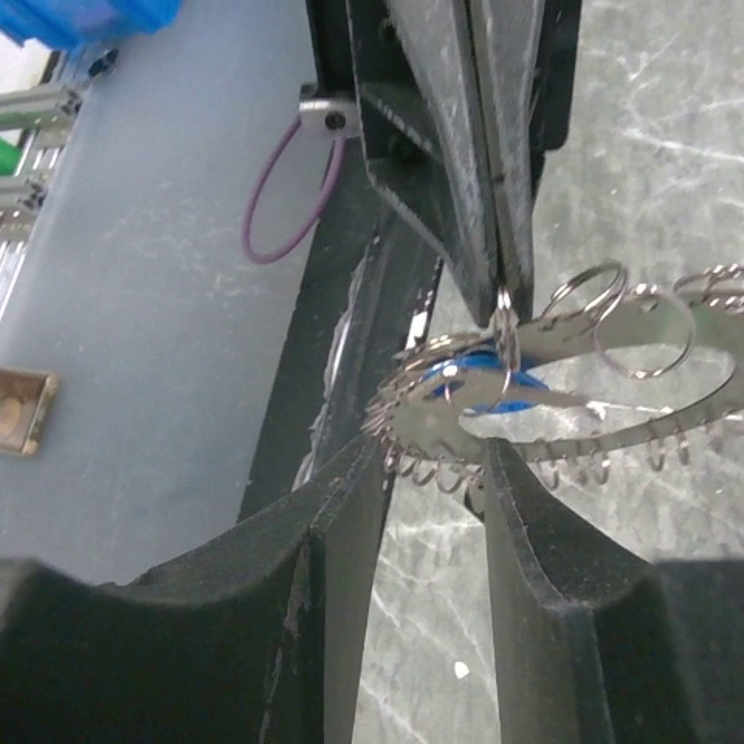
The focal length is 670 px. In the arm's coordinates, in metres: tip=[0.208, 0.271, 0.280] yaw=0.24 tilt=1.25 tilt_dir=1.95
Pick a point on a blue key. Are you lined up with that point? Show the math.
Blue key: pixel (475, 363)
Where the gripper would land if lowered vertically: (632, 553)
Error right in the picture ≈ 0.009 m, after correcting for the viewing angle (in raw pixels, the point is left of the landing spot)
Error up in the picture ≈ 0.021 m
Picture right, in the arm's axes = (cos(yaw), sin(yaw)) = (cos(0.24), sin(0.24)) = (0.971, 0.238)
Picture up, in the arm's axes = (-sin(yaw), cos(yaw)) = (-0.238, 0.971)
Move = error right × picture right + error up × picture up = 0.009 × (0.971, 0.238) + 0.021 × (-0.238, 0.971) = (0.004, 0.023) m
Goal = tip + move = (0.208, 0.271) + (0.004, 0.023) = (0.212, 0.294) m
Distance to move = √(0.004² + 0.023²) = 0.023 m
Lined up (within 0.02 m)? 0.023 ≥ 0.02, so no
